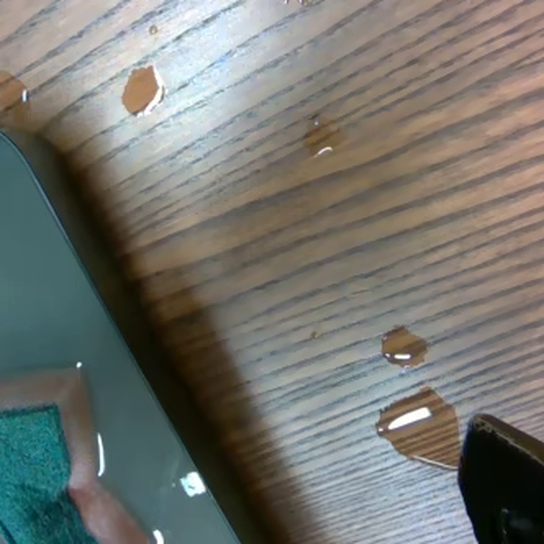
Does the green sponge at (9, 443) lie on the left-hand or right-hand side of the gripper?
Left.
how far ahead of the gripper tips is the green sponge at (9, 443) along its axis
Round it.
Approx. 0.07m.
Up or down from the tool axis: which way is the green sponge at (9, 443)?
Down.
